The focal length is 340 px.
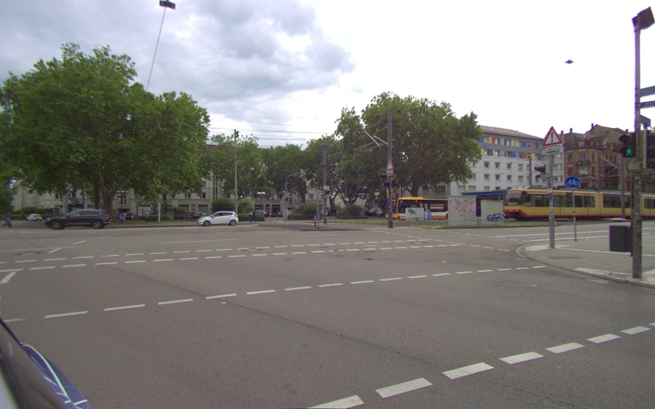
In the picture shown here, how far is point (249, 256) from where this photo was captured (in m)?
11.0

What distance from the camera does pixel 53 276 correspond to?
787 cm

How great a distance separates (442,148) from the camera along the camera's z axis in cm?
5996

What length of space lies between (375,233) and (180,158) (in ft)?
91.7

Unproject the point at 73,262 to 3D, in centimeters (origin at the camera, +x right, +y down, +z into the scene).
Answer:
(-715, 165, 980)

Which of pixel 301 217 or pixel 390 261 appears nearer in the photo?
pixel 390 261

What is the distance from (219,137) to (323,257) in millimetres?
69910

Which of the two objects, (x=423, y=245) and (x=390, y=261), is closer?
(x=390, y=261)

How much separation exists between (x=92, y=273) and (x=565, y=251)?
48.5 feet

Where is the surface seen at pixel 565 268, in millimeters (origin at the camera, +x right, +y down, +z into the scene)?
(6589, 1713, 9228)

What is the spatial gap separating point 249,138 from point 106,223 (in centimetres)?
5039

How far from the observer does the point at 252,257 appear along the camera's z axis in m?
10.8

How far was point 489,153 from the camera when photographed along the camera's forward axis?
7902cm

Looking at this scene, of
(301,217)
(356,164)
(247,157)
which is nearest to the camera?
(301,217)

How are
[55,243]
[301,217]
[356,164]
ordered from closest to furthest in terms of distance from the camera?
[55,243] → [301,217] → [356,164]

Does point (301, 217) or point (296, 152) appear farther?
point (296, 152)

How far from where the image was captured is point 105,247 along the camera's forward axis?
1372 cm

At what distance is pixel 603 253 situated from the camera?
453 inches

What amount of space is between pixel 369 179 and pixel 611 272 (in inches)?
2053

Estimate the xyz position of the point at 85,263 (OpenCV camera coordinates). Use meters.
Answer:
(-6.71, 1.65, 9.61)

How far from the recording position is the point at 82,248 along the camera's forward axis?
13.5 m

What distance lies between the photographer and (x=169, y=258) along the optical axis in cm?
1064

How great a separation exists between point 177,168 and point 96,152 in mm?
11690
